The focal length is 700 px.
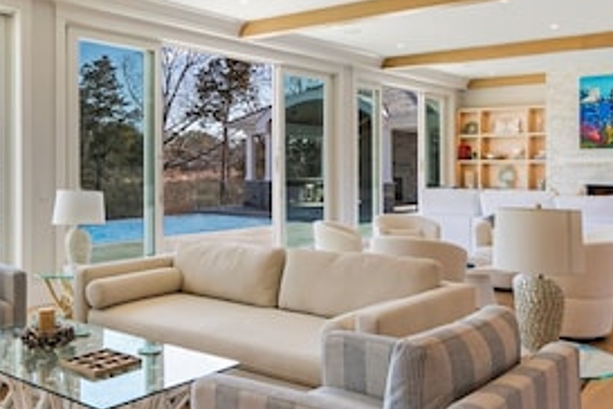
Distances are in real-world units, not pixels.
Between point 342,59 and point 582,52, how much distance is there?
10.5ft

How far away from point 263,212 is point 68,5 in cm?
372

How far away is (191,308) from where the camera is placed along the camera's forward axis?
3.88m

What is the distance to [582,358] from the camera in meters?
2.90

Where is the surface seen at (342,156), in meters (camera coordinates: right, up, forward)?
(0.45, 0.66, 9.38)

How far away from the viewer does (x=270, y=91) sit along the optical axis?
8.59m

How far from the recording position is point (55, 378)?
8.70 ft

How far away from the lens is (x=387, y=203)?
1112 centimetres

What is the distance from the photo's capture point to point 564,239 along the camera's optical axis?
304 centimetres

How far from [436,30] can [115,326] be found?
5.65m

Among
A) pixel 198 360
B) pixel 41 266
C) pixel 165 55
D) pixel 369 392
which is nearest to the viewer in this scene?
pixel 369 392

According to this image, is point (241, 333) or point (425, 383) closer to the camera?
point (425, 383)

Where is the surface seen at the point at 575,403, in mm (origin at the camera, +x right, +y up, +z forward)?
(751, -556, 2066)

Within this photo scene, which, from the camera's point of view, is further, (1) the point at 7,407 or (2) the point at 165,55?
(2) the point at 165,55

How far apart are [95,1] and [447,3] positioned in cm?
308

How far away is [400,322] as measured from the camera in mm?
2995

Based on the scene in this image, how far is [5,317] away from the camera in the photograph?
393 cm

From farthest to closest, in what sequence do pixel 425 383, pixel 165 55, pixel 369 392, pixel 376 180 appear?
pixel 376 180 > pixel 165 55 > pixel 369 392 > pixel 425 383

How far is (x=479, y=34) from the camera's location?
8.52 meters

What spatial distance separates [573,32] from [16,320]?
279 inches

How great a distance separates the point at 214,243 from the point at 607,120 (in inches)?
332

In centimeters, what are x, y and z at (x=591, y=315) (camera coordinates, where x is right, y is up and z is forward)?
(202, -78, 522)

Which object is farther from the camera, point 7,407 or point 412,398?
point 7,407
